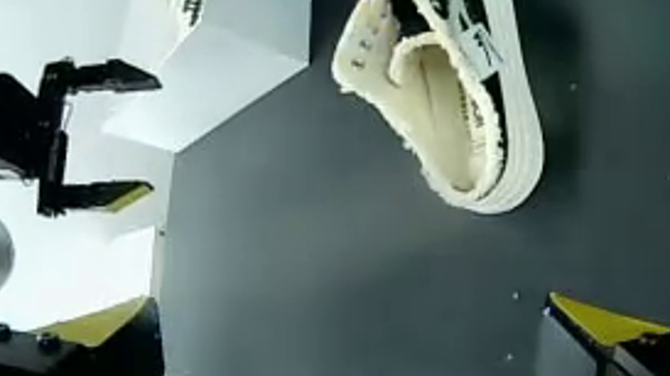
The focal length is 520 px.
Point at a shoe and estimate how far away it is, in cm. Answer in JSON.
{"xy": [430, 43], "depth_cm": 33.7}
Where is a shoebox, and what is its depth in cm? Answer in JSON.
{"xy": [222, 1], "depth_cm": 53.4}
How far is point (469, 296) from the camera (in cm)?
34.5
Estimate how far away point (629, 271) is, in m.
0.26
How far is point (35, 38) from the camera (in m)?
1.50
